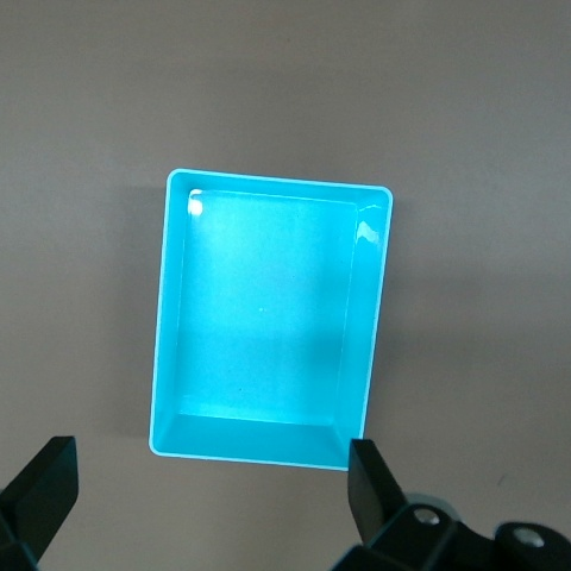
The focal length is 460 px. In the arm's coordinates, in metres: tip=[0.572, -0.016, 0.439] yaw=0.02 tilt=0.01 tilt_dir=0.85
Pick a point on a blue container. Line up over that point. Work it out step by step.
Blue container: pixel (274, 262)
Where the gripper would land: (231, 311)
Gap right in the picture ~ 0.055 m
Gap up in the picture ~ 0.063 m
Picture right, in the arm's axes = (cos(yaw), sin(yaw)) = (cos(0.02), sin(0.02)) = (1.000, 0.020)
Picture up, in the arm's axes = (-sin(yaw), cos(yaw)) = (-0.020, 1.000)
Move = gap right * picture right + gap up * picture up = 0.055 * (1.000, 0.020) + 0.063 * (-0.020, 1.000) = (0.054, 0.064) m
New position = tip + move = (0.572, -0.016) + (0.054, 0.064) = (0.626, 0.048) m
Distance to move = sqrt(0.054**2 + 0.064**2) = 0.084 m
Lined up before moving (within 0.02 m)? 0.084 >= 0.02, so no
